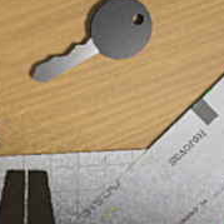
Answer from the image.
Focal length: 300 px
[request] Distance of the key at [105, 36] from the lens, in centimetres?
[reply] 10.9
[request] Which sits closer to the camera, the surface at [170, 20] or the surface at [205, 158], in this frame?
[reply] surface at [170, 20]
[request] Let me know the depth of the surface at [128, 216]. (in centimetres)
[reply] 13.8
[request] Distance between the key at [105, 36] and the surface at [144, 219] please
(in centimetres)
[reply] 8.0
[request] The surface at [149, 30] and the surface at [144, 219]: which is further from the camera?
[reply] surface at [144, 219]
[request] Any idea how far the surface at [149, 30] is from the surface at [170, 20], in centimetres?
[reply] 1.0
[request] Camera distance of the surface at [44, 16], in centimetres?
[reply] 10.2
